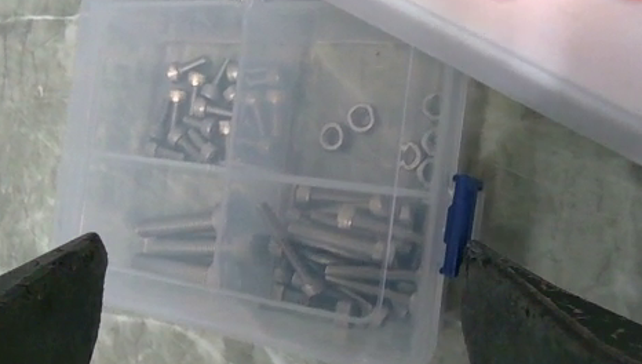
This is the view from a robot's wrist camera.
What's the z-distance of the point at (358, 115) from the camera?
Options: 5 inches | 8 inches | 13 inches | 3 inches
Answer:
8 inches
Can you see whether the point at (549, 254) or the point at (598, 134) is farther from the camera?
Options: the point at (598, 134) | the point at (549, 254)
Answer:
the point at (549, 254)
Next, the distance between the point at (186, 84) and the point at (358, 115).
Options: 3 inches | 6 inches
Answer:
3 inches
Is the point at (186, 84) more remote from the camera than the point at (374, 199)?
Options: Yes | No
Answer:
Yes
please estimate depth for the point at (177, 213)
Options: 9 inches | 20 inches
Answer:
9 inches
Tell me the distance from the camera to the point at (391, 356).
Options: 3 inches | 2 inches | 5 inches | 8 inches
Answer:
8 inches
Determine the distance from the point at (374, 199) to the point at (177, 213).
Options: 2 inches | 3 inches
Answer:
3 inches
